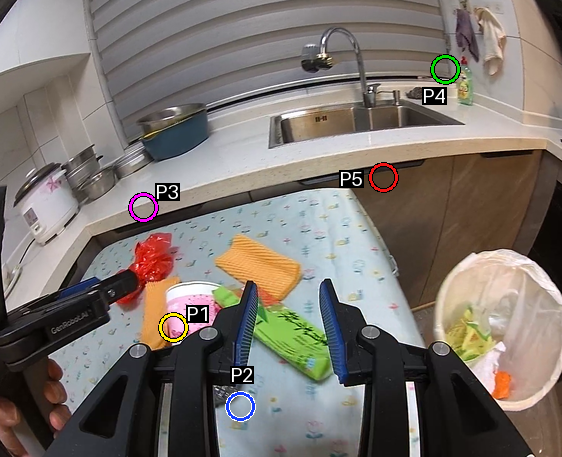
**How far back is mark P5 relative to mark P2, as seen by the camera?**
30 centimeters

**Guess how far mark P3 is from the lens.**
50 centimeters

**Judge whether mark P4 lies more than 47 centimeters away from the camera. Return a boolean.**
True

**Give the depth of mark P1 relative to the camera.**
24 centimeters

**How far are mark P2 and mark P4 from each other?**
143 centimeters

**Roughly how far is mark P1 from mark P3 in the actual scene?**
36 centimeters

